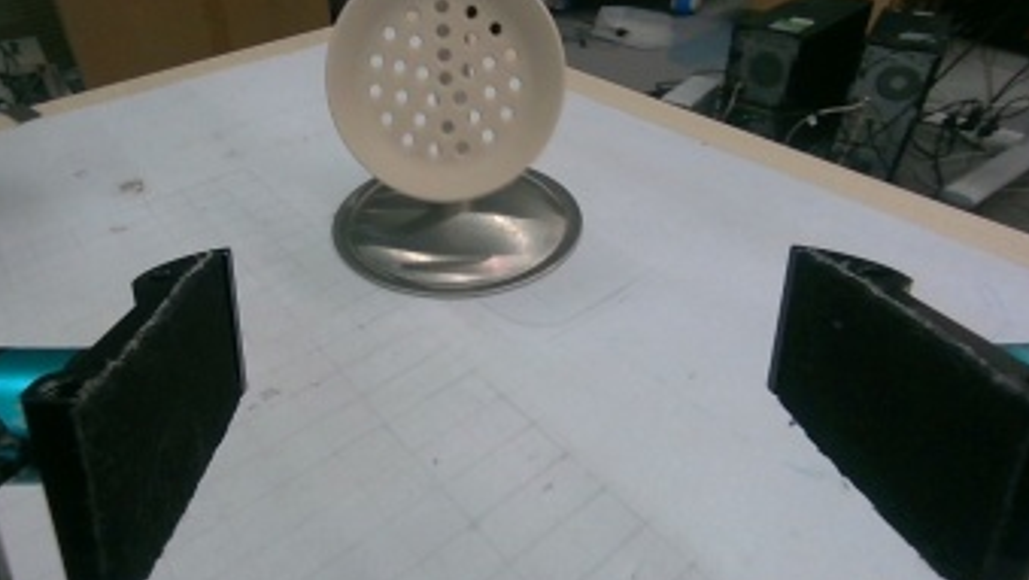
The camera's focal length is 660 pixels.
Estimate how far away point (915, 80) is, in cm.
143.3
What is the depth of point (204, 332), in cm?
8.7
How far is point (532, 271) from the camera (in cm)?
34.7
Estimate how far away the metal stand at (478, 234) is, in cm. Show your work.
True size ≈ 13.9 cm
Edge pixels: (335, 243), (577, 229)
Size in the image = sqrt((577 - 335)^2 + (243 - 229)^2) = 242 px
Distance = focal length * true size / size in the image = 660 * 13.9 / 242 = 37.9 cm
